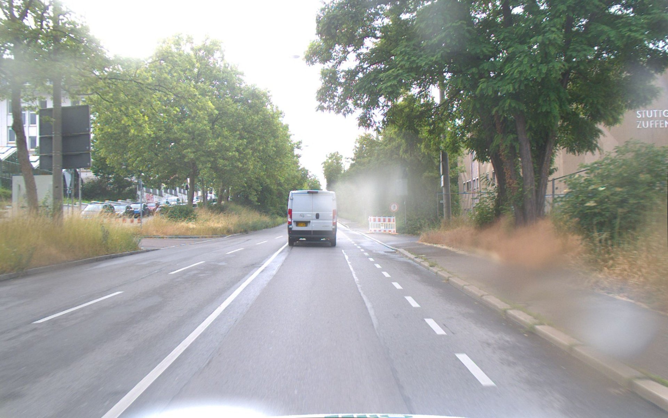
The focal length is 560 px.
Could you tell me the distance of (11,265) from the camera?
13358 mm

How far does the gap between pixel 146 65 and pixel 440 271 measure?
995 centimetres

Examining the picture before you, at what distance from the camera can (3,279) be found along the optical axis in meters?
12.7

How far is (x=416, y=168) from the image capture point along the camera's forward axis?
37400mm

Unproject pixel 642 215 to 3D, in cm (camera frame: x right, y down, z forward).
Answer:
(506, 15, 938)

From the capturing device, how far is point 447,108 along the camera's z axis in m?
21.9

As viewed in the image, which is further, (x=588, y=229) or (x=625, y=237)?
(x=588, y=229)

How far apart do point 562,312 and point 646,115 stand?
34.8 metres

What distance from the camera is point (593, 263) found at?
32.6 ft

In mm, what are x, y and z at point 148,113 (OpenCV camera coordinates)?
(-6063, -2783, 17789)

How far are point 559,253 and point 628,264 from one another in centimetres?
354

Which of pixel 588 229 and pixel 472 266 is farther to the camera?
pixel 472 266

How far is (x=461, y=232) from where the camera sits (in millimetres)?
22711

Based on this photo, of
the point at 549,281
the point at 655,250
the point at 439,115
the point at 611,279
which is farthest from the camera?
the point at 439,115

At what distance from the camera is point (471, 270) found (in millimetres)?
12964

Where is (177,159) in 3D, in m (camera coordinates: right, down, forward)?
(-11.21, -3.04, 38.83)

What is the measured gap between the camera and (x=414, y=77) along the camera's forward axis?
59.4ft

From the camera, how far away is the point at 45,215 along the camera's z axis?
1708 centimetres

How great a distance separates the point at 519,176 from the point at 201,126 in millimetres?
24663

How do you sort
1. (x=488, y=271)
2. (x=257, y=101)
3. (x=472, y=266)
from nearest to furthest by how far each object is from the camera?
1. (x=488, y=271)
2. (x=472, y=266)
3. (x=257, y=101)

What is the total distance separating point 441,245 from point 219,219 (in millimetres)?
19974

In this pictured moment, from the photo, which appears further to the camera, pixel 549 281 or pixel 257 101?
pixel 257 101

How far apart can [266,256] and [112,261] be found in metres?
4.86
